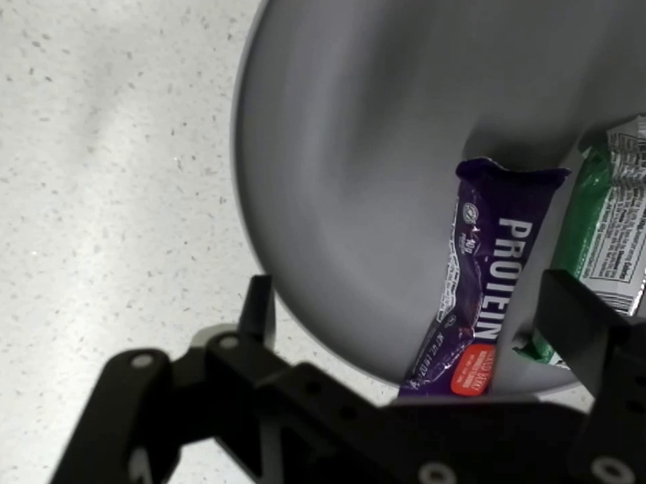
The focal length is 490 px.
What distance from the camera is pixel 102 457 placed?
79mm

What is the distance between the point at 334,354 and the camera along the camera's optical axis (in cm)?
24.9

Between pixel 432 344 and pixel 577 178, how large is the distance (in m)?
0.107

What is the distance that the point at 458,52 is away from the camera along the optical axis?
8.46 inches

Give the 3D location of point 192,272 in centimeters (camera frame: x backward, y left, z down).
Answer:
(-24.6, 6.6, 1.5)

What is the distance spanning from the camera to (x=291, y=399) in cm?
8.7

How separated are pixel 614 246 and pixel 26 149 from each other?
0.890 feet

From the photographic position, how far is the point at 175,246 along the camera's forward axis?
0.789 feet

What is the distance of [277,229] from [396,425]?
0.525ft

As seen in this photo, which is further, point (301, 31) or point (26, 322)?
point (26, 322)

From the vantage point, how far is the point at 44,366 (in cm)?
25.9

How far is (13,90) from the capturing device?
209mm

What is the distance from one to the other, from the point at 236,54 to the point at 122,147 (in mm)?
67

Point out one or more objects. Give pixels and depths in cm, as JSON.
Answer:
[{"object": "green-and-white bar", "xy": [623, 225], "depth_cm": 22.6}, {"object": "purple PROTEIN bar", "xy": [502, 251], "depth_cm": 21.7}]

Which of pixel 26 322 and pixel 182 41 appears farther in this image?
pixel 26 322

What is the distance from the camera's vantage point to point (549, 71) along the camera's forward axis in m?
0.221

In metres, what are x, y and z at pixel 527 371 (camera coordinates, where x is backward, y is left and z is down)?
(-0.275, -0.113, 0.072)

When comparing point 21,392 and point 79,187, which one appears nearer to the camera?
point 79,187
